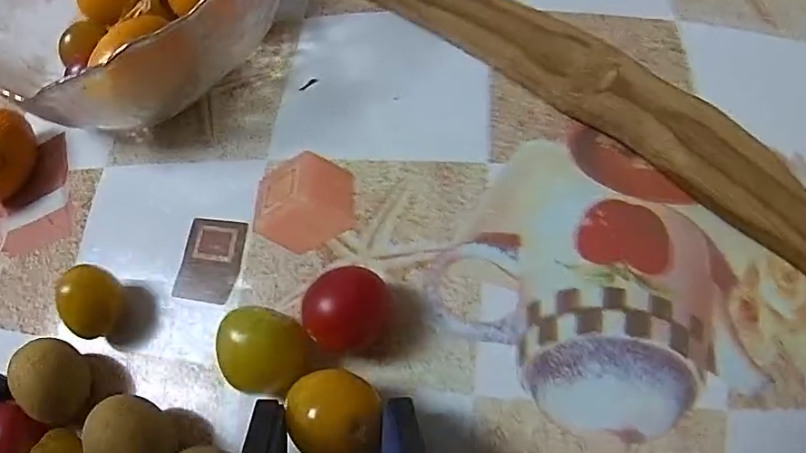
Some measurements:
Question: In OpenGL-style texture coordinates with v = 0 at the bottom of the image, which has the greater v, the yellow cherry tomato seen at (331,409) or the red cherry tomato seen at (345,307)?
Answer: the red cherry tomato

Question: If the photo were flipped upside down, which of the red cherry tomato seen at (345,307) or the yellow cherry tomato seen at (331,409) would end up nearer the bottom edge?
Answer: the red cherry tomato

